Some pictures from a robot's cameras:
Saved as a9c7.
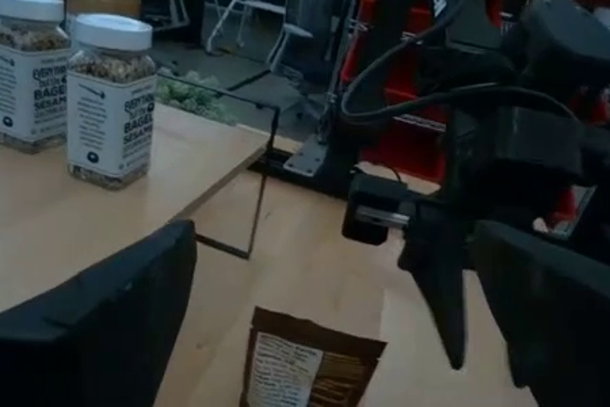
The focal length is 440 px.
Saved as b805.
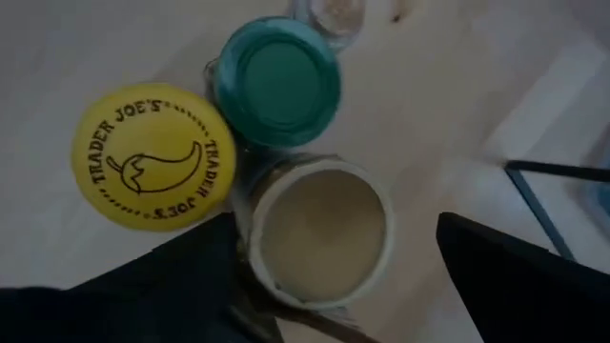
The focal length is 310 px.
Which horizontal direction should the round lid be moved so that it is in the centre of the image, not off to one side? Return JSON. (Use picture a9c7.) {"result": "right"}
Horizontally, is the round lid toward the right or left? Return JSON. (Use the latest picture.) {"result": "left"}
